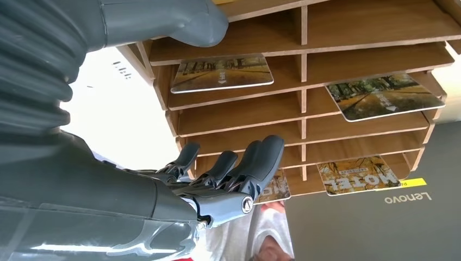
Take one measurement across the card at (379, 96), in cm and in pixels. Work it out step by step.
Physical span ≈ 5.3 cm
Opposite edges: (337, 103), (427, 89)
Span in pixels = √((427 − 337)² + (103 − 89)²) = 91 px
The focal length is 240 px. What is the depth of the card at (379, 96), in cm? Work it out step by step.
Distance from the camera = focal length × physical span ÷ span in pixels = 240 × 5.3 ÷ 91 = 14.0 cm
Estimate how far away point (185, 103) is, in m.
0.173
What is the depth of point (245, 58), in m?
0.148
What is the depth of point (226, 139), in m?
0.202
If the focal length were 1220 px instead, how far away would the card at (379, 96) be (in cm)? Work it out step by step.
Distance from the camera = focal length × physical span ÷ span in pixels = 1220 × 5.3 ÷ 91 = 71.1 cm
